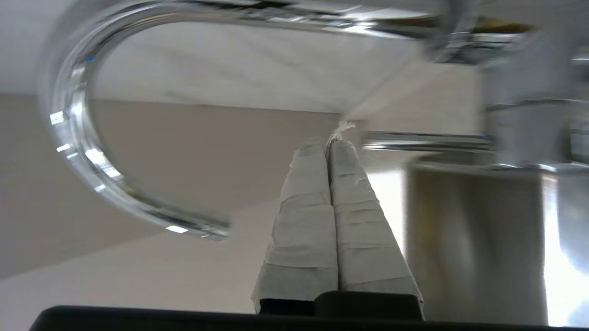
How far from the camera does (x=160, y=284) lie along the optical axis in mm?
514

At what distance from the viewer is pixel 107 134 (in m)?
0.517

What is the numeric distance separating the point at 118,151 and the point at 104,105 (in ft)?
0.282

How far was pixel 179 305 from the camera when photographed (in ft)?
1.698

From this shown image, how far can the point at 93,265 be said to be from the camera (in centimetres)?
49.7

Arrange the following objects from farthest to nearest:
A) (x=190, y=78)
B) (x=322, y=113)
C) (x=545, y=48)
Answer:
(x=322, y=113), (x=190, y=78), (x=545, y=48)

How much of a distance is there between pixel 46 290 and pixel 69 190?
167mm

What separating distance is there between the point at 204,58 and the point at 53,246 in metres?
0.418

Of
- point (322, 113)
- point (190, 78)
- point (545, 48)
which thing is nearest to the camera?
point (545, 48)

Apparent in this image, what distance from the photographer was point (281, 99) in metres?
0.512

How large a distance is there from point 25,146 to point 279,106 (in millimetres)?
434

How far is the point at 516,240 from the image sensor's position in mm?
434

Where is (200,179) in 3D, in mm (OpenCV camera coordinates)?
(-174, 24, 540)

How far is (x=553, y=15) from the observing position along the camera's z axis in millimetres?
147

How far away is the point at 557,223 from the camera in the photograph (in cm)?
41.2

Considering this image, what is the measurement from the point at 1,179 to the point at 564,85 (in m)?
0.705

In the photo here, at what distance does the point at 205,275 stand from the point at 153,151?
240mm

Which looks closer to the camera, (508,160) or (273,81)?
(508,160)

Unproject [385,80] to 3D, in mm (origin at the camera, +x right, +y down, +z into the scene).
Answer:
(125, -120, 413)

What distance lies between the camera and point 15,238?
0.478 metres

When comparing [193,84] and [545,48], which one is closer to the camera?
[545,48]

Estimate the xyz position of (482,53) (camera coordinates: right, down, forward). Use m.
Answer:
(0.103, -0.062, 0.161)

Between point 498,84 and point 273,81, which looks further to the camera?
point 273,81
